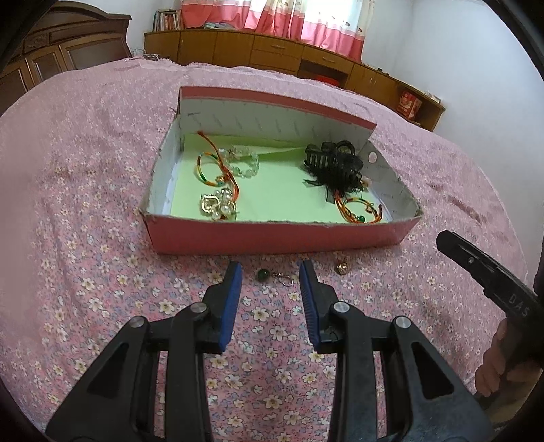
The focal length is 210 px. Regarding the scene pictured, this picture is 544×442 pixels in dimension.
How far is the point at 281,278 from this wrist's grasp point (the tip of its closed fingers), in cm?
4.1

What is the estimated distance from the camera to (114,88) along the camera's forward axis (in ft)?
1.158

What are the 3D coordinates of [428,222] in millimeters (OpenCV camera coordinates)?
(246, 8, 254)

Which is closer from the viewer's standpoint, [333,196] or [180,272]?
[180,272]

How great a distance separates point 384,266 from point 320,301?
153 mm

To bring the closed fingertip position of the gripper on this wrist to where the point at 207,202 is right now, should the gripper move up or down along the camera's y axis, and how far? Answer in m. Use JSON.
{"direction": "up", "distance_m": 0.049}

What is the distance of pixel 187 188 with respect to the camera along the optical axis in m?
0.204

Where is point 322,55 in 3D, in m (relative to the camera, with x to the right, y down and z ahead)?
(0.565, -1.698, 1.654)

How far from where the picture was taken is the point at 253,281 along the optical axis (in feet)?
0.529

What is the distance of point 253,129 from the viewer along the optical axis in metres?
0.254

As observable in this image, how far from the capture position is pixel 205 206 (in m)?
0.188

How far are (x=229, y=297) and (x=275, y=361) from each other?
0.079 metres

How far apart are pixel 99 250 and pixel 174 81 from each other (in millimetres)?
486

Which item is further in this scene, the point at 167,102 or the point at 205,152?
the point at 167,102

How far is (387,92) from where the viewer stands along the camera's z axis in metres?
1.707

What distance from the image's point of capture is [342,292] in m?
0.165

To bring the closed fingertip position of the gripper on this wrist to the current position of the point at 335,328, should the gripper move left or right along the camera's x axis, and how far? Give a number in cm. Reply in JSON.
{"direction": "right", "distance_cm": 2.5}

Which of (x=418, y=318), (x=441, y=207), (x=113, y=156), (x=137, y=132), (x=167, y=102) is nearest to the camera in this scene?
(x=418, y=318)

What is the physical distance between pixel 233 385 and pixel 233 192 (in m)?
0.175

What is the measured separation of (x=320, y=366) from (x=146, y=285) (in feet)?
0.469

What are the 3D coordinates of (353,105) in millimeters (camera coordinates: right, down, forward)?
(254, -334, 525)

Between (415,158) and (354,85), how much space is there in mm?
2046

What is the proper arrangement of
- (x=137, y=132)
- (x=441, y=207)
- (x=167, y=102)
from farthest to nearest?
1. (x=167, y=102)
2. (x=441, y=207)
3. (x=137, y=132)

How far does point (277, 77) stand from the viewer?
0.902m

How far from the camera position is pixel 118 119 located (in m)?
0.278

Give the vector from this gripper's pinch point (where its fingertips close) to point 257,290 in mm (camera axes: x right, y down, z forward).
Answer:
(-9, 22, 26)
